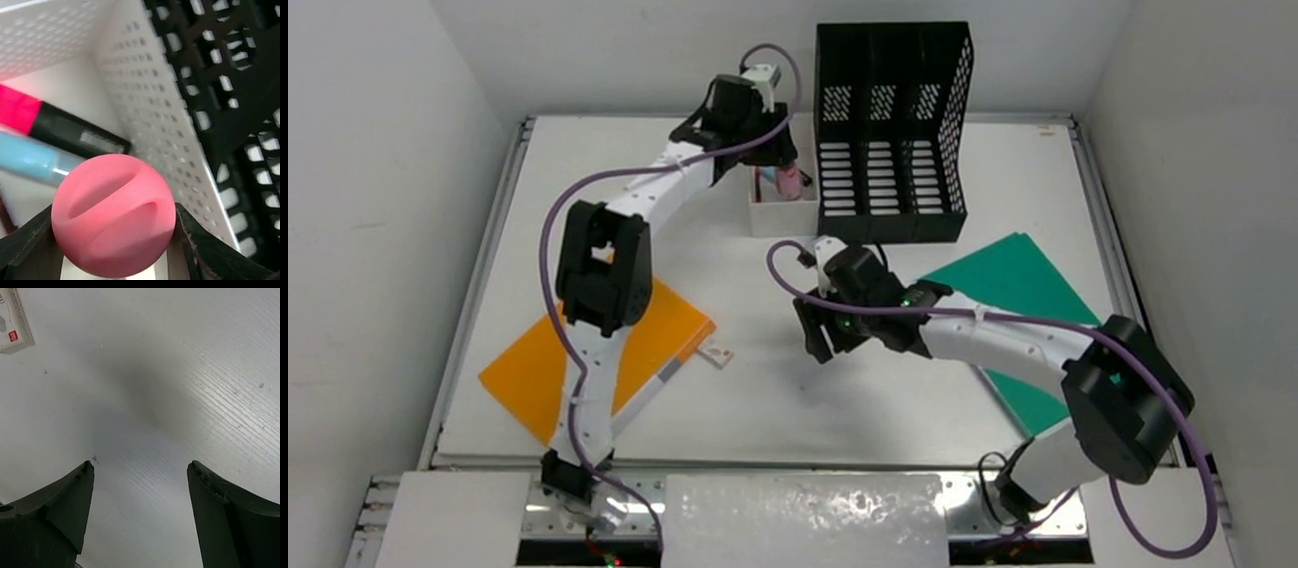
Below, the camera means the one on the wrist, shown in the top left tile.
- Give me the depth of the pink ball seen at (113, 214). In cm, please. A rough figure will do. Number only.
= 10
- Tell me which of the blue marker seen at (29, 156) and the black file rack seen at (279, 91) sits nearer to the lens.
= black file rack
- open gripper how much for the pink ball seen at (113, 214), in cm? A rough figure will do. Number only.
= 4
